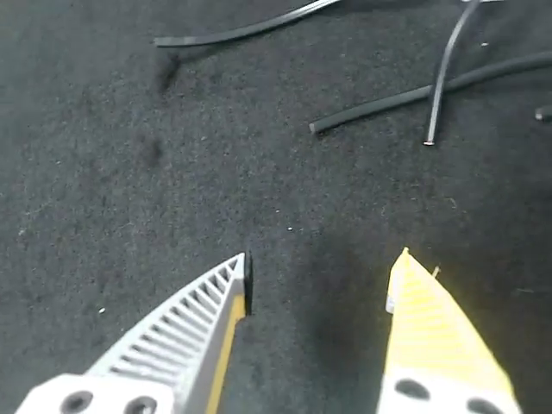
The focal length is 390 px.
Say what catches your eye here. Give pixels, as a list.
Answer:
- black cords (411,97)

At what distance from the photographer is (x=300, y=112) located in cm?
17.6

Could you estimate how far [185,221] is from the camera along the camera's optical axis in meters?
0.176

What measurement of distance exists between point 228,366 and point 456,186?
112mm

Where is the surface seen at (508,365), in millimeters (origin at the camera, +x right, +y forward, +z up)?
(81, 131, -54)

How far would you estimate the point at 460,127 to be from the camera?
0.156m

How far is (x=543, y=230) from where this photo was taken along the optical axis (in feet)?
0.455

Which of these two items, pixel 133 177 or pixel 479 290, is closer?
pixel 479 290

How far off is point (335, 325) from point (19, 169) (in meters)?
0.180

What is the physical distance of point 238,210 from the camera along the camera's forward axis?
0.170 m

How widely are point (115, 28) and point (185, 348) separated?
0.195 metres

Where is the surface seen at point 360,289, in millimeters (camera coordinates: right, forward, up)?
(35, 149, -33)

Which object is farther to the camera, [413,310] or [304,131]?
[304,131]

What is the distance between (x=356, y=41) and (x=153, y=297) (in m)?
0.145

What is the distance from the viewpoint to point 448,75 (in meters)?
0.163

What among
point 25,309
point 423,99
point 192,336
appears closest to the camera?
point 192,336

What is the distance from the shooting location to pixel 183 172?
0.183 m

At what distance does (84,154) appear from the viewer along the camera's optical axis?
0.200 meters
